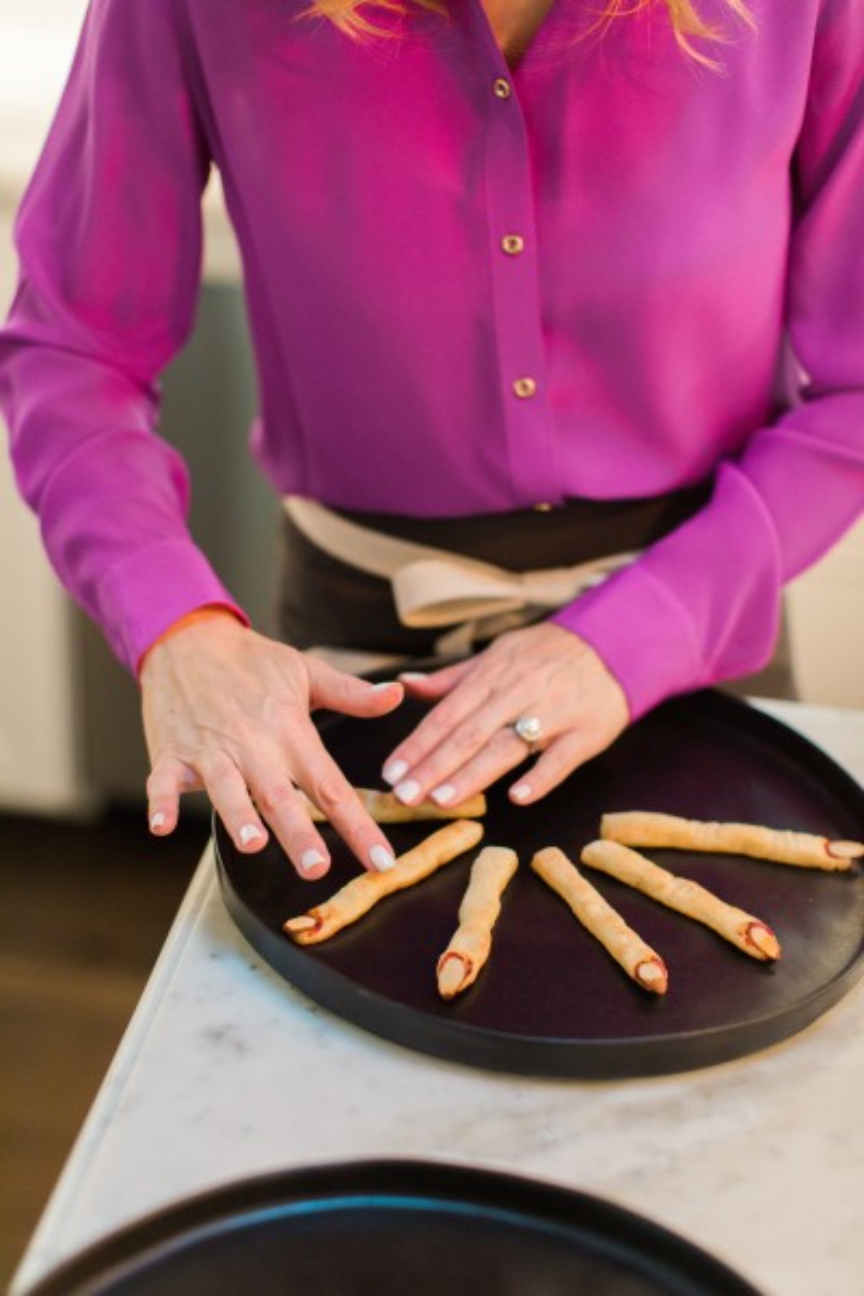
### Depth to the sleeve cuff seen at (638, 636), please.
1.33 m.

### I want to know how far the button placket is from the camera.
1.36 m.

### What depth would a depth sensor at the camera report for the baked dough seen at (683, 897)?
1.16 m.

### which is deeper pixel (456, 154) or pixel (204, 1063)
Pixel (456, 154).

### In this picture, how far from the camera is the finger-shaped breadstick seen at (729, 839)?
1.21 m.

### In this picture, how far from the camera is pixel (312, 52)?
1.31 m.

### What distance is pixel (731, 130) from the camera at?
1.32 m.

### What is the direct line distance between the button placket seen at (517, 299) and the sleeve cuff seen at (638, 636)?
0.20 m.

